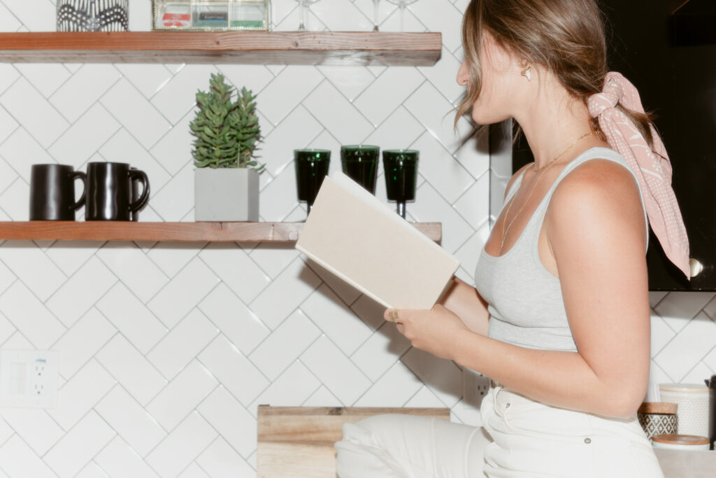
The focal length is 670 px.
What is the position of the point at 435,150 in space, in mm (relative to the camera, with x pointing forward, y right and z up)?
(1570, 181, 207)

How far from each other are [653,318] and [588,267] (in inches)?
34.5

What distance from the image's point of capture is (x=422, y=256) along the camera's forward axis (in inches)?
38.9

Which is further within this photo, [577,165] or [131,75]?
[131,75]

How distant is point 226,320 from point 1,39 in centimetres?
77

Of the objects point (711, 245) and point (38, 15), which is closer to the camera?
point (711, 245)

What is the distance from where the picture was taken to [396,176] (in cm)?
140

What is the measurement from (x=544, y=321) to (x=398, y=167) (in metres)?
0.57

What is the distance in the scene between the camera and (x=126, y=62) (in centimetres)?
156

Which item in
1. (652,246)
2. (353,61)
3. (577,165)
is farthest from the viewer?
(353,61)

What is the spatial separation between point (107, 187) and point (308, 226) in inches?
23.6

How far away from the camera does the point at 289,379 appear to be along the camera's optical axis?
1558mm

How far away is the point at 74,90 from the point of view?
62.4 inches

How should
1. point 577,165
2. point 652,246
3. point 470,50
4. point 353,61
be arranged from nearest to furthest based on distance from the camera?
1. point 577,165
2. point 470,50
3. point 652,246
4. point 353,61

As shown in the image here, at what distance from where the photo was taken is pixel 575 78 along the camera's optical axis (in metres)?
0.95

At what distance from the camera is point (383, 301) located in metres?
1.03

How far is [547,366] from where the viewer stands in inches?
33.8

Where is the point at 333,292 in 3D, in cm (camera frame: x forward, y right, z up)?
(157, -6, -13)

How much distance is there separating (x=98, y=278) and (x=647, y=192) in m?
1.20

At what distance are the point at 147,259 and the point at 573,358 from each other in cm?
107

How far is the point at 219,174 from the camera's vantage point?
4.58 ft

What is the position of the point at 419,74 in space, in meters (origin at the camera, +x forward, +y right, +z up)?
(1.57, 0.15, 0.39)
